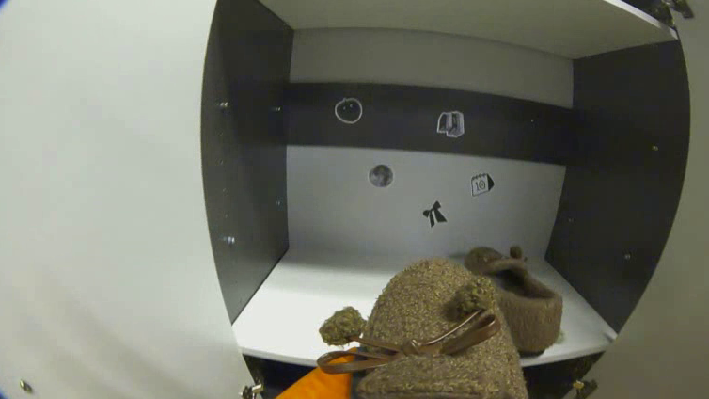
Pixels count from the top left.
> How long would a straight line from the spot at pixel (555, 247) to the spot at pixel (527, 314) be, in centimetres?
29.3 centimeters
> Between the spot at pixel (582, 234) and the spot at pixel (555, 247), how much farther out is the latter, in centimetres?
8.0 centimeters
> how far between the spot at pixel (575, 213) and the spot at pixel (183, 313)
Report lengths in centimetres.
55.3 centimeters
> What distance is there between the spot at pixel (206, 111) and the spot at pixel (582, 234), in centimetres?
53.9 centimeters
